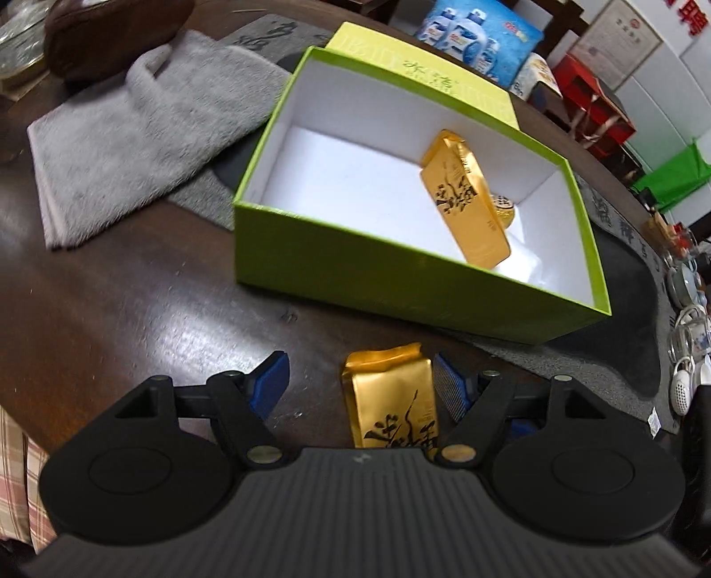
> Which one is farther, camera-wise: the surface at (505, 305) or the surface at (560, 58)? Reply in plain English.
In terms of distance to the camera, between the surface at (505, 305) and the surface at (560, 58) the larger belongs to the surface at (560, 58).
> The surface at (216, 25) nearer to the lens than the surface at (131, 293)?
no
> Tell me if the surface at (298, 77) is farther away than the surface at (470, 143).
no
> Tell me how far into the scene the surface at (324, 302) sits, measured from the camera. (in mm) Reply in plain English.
From the viewpoint of this photo, the surface at (324, 302) is 243mm away.
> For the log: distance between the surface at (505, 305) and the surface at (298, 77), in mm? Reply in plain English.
A string stretched from the surface at (505, 305) to the surface at (298, 77) would measure 232mm.
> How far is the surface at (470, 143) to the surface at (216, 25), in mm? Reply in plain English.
Going straight from the surface at (470, 143) to the surface at (216, 25) covers 424mm.
